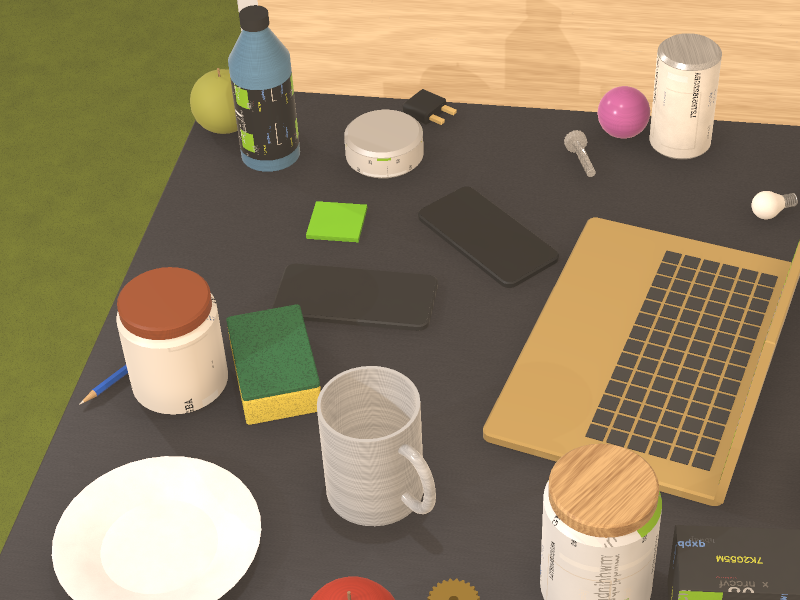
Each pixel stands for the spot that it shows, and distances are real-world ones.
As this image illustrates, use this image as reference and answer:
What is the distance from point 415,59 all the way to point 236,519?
0.895 metres

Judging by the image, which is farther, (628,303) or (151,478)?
(628,303)

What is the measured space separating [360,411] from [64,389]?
59.71 inches

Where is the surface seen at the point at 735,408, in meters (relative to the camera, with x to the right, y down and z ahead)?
(0.298, 0.096, 1.339)

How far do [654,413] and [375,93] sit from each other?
0.842 metres

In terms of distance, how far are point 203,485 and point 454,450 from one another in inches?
8.73

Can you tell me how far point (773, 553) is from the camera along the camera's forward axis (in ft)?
3.759

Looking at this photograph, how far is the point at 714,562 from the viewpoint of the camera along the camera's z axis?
1142mm

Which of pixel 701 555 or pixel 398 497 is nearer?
pixel 701 555

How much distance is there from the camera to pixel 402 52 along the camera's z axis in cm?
198.9

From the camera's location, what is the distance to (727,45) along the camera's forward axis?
74.70 inches

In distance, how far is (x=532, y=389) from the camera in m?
1.365

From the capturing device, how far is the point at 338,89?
2048 mm

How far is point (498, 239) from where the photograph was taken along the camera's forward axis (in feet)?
5.001

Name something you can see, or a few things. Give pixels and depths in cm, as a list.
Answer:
- jar [172,340]: 131.2 cm
- bulb [772,203]: 152.3 cm

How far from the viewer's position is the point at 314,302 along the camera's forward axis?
4.812 ft

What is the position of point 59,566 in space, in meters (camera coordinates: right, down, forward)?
(-0.279, 0.218, 1.234)

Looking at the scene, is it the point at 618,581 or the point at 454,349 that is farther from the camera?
the point at 454,349
